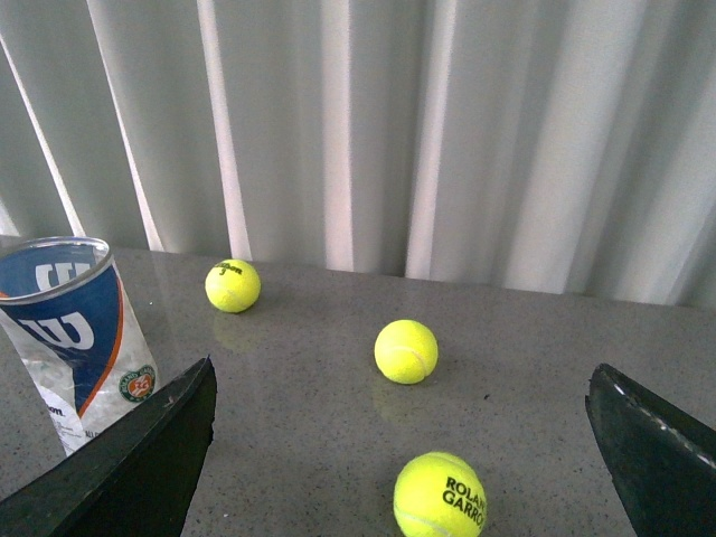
[request] Do the fingers need to come up or go down in the wrist cam's view to aim at the ball located at (439, 498)?
[reply] down
[request] depth from camera for the ball located at (439, 498)
Give it in cm. Round it.
[reply] 30
[request] Align with the ball located at (439, 498): left or right?
[reply] right
